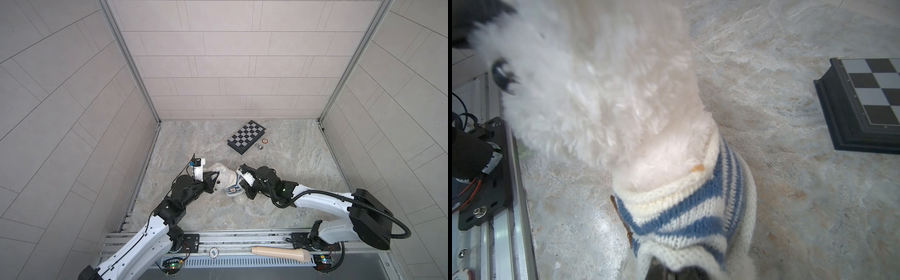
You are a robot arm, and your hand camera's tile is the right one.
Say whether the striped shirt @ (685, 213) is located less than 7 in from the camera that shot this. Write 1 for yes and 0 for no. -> 1
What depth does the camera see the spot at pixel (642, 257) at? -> That's 74 mm.
